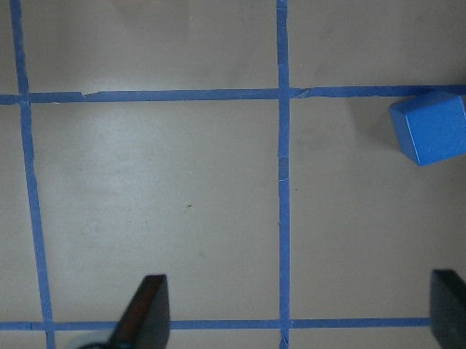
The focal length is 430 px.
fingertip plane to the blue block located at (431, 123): 201 mm
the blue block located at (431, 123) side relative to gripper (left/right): right
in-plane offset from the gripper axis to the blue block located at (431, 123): 125 mm right and 38 mm up
